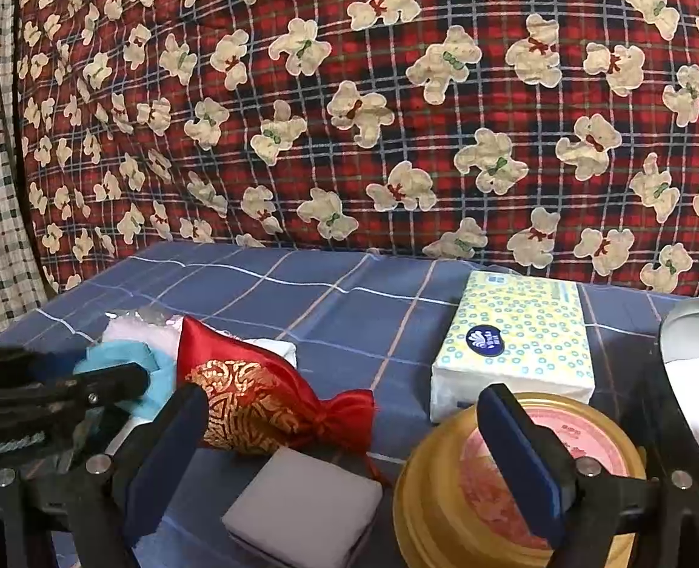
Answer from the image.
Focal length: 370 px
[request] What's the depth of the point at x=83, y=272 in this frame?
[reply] 704 mm
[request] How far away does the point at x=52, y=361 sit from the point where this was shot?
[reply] 162 mm
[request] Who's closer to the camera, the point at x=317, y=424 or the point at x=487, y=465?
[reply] the point at x=487, y=465
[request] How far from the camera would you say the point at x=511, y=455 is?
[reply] 86 mm
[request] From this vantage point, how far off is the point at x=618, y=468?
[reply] 110 mm
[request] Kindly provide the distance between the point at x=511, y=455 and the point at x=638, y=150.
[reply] 379 mm
